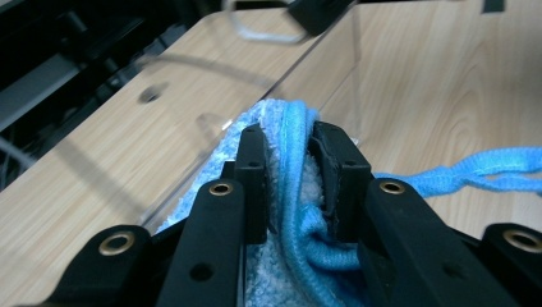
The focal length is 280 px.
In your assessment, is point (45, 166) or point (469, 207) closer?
point (469, 207)

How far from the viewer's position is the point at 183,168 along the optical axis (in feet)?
0.97

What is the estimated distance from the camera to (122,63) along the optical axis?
1888 millimetres

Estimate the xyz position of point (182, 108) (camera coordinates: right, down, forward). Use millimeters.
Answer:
(-119, -61, 372)

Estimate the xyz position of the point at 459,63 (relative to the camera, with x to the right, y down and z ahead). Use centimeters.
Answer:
(19.0, -9.1, 27.8)

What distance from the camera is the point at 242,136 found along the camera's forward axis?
101mm

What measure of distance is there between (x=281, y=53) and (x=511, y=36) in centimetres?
25.6

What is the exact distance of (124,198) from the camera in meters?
0.29

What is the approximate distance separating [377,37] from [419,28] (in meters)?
0.05

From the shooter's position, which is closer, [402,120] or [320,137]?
[320,137]

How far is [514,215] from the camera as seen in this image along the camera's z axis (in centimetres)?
17.6

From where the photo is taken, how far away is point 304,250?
0.09m

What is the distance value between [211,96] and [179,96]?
0.182ft

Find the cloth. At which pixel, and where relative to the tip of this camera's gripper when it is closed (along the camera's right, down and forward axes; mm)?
(281, 118), offset (-6, -15, -5)

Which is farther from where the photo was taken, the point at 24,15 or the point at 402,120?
the point at 24,15

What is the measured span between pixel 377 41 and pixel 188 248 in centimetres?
36.0

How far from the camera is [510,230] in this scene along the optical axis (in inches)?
2.40

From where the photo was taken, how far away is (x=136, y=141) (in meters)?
0.35
